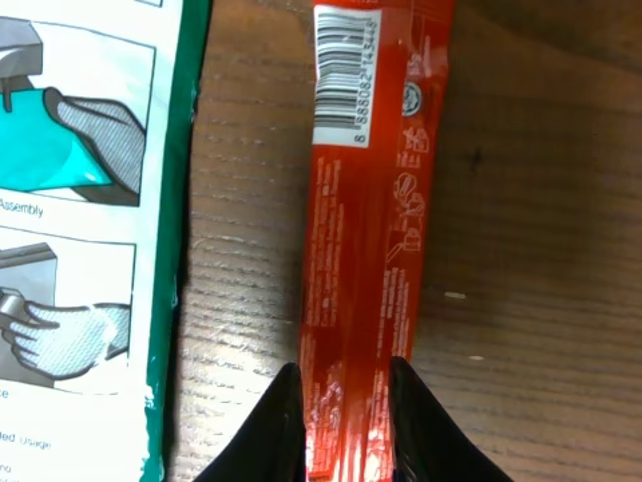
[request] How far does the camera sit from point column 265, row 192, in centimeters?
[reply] 11.3 cm
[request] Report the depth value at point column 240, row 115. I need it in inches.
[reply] 4.4 in
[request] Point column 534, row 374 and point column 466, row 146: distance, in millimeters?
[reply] 62 mm
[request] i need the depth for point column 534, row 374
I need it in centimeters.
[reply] 11.2 cm
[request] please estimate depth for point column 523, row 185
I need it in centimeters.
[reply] 10.7 cm
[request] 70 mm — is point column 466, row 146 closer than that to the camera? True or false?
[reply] False
